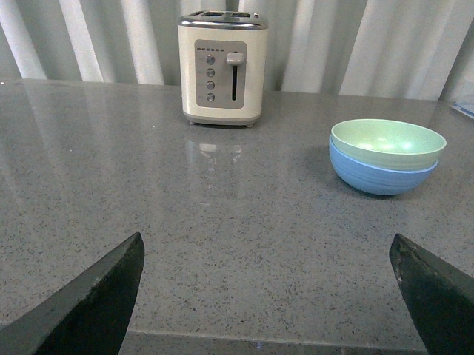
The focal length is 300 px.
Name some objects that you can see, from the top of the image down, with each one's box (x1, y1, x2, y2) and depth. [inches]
1. white curtain: [0, 0, 474, 101], 29.1 in
2. cream toaster: [178, 11, 268, 126], 18.6 in
3. light green bowl: [332, 119, 447, 171], 16.7 in
4. blue bowl: [329, 136, 438, 195], 13.9 in

